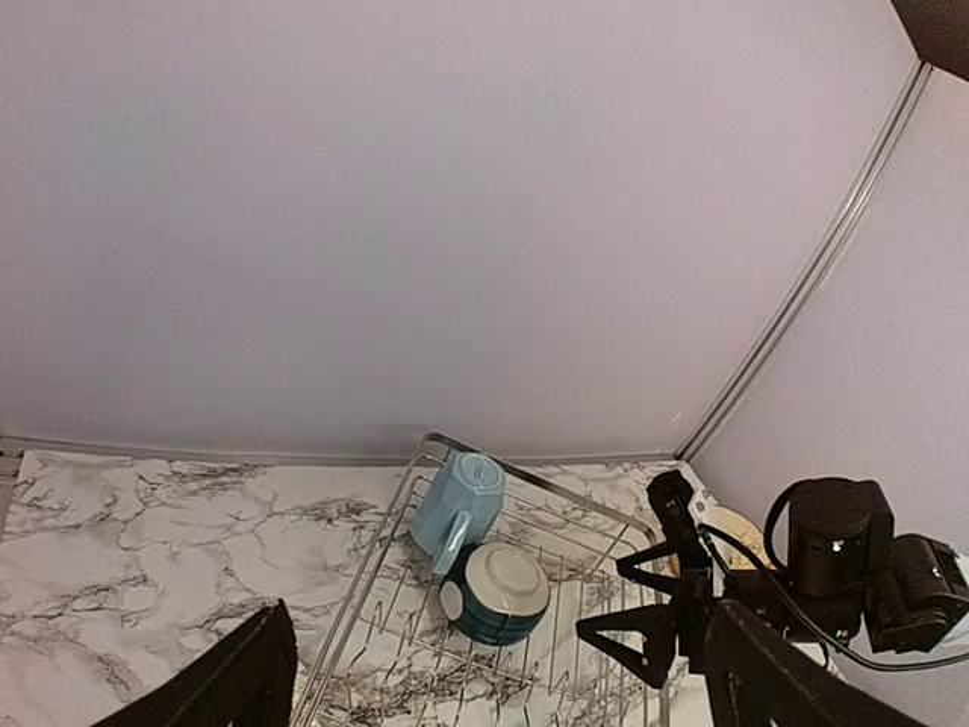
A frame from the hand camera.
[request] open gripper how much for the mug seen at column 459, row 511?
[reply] Something like 7.3 cm.
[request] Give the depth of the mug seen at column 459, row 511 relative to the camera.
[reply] It's about 49.8 cm away.
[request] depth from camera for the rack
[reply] About 43.4 cm from the camera.
